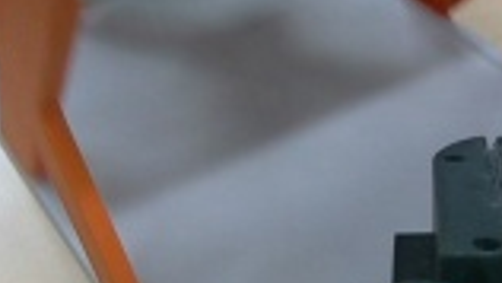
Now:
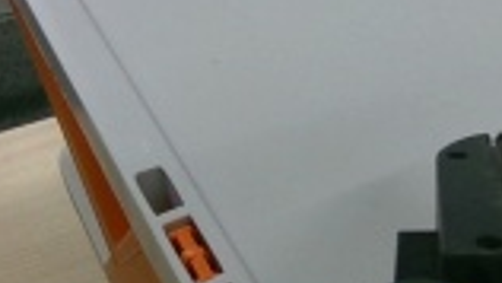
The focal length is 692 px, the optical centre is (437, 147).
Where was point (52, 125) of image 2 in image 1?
out of view
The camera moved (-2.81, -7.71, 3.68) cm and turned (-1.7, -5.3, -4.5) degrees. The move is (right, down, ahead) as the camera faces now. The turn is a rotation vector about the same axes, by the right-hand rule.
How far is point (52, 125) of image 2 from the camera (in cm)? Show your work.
Match in image 1: out of view, so can't triangulate
Estimated depth ≈ 34.2 cm
